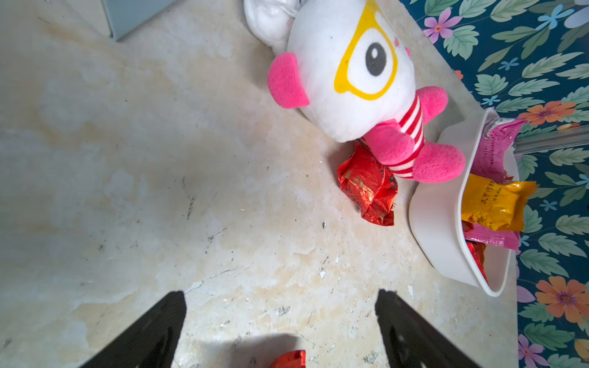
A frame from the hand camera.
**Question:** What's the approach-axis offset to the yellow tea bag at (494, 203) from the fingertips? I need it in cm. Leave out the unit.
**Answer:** 13.1

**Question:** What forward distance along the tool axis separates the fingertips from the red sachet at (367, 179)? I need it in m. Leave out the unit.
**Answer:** 0.126

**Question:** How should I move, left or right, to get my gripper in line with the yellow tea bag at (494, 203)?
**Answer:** right

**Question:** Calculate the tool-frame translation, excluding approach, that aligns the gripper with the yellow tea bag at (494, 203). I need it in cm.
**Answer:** right 23.0 / down 3.1

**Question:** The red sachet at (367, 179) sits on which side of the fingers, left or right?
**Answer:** right

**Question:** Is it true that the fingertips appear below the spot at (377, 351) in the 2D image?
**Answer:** no

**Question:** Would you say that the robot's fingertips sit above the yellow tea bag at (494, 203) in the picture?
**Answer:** no

